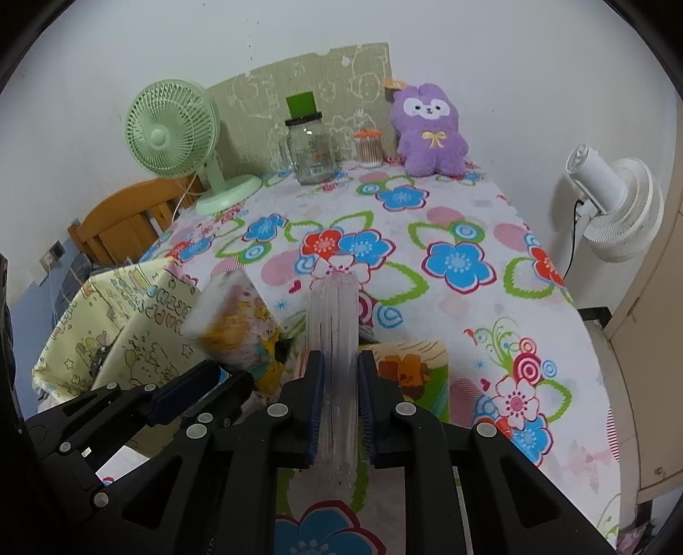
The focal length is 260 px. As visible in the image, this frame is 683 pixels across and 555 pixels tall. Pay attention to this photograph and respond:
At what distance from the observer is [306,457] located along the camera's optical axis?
65mm

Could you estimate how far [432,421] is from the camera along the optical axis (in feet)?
0.23

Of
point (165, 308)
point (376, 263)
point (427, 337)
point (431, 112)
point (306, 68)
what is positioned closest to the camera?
point (165, 308)

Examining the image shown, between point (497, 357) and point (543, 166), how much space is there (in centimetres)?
63.2

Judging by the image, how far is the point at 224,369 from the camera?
138mm

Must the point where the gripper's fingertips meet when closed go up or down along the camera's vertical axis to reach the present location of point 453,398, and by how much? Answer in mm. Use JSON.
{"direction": "down", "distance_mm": 40}

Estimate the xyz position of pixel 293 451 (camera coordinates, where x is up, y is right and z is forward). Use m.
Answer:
(-0.045, -0.013, 0.064)

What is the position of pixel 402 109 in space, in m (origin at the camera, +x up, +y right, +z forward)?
(0.353, 0.122, 0.407)

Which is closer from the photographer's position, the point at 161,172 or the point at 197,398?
the point at 197,398

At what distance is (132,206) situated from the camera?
67.3 centimetres

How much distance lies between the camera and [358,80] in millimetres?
432

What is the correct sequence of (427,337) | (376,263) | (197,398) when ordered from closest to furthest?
1. (197,398)
2. (427,337)
3. (376,263)

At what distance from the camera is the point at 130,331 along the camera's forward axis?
139 mm

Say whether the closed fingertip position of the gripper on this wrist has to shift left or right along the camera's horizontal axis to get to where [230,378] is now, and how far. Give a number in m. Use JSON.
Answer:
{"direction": "left", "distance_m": 0.061}

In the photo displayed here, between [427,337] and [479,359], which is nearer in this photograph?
[479,359]

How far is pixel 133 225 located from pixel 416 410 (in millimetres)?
1068

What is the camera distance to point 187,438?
6.0cm

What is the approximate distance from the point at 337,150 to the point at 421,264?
0.43m

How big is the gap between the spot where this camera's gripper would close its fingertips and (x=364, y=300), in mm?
125

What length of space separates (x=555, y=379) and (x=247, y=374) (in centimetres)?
22.7

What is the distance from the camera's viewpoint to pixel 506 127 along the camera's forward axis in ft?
1.43

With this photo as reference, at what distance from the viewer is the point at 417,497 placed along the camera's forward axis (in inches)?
1.75

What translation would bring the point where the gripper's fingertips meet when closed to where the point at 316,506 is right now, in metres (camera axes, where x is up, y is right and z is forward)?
(-0.103, -0.016, 0.000)

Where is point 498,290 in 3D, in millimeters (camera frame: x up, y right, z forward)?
(2, 156, 225)

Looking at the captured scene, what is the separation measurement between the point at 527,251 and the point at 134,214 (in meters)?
1.08

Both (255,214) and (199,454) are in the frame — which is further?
(255,214)

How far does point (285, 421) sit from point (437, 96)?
578mm
